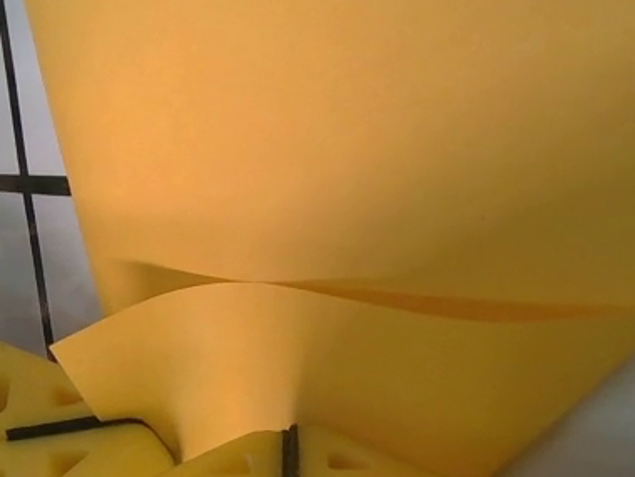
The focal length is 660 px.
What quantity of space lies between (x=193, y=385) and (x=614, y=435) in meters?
0.064

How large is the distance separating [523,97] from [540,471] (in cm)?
4.0

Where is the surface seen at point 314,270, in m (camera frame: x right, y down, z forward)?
(0.000, 0.004, 0.087)

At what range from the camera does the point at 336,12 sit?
0.254ft

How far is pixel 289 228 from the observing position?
0.088m

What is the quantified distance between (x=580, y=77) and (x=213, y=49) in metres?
0.050

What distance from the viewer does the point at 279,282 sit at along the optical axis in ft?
0.300

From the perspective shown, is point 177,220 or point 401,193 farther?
point 177,220

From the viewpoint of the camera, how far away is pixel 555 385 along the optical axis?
0.228 ft

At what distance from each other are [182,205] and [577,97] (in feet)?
0.198

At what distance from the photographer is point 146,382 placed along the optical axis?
0.111 m

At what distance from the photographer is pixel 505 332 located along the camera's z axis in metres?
0.071

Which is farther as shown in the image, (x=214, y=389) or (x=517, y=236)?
(x=214, y=389)

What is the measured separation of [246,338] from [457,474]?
0.035 metres

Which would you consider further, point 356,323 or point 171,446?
point 171,446

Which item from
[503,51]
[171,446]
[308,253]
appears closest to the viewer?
[503,51]

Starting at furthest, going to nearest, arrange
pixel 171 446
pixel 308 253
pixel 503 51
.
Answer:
pixel 171 446, pixel 308 253, pixel 503 51

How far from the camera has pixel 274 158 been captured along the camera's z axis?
87mm

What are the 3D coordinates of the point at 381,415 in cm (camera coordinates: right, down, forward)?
(0.8, 2.2, 8.4)

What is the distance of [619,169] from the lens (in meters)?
0.061

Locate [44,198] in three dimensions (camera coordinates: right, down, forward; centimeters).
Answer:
(-5.6, -0.8, 13.1)

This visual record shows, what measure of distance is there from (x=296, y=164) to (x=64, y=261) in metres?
0.069

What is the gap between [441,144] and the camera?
72 millimetres
